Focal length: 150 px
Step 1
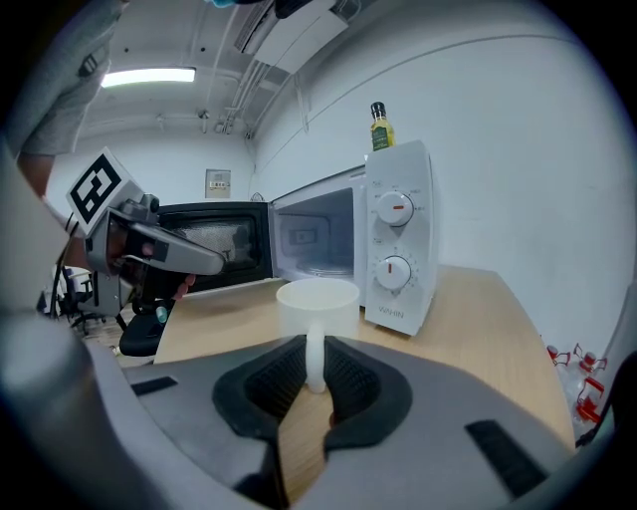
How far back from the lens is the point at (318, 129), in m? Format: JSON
{"estimate_m": 1.185}
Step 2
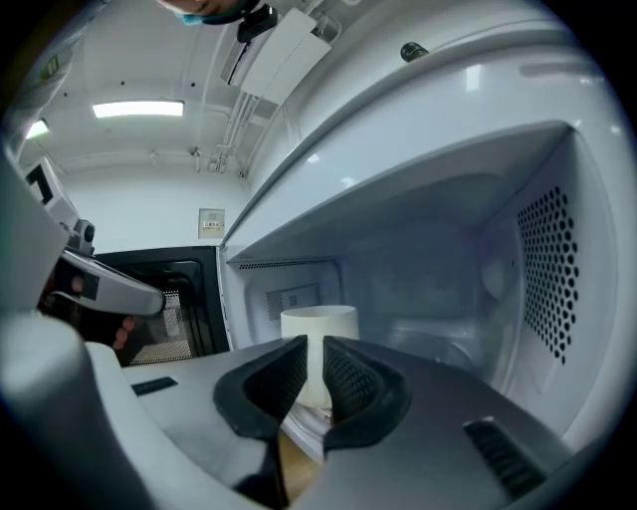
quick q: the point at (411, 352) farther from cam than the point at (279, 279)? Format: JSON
{"estimate": false}
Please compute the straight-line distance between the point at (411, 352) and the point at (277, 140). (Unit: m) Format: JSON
{"estimate_m": 2.374}
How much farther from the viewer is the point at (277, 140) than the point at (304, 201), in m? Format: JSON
{"estimate_m": 1.609}
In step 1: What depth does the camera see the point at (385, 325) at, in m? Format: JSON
{"estimate_m": 0.190}
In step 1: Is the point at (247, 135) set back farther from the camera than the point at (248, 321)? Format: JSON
{"estimate": true}
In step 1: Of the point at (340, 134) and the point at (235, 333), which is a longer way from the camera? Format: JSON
{"estimate": "point at (340, 134)"}
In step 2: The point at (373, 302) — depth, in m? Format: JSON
{"estimate_m": 0.318}
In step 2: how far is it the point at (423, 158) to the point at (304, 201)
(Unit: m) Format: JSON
{"estimate_m": 0.046}
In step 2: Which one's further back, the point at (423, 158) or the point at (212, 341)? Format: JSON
{"estimate": "point at (212, 341)"}
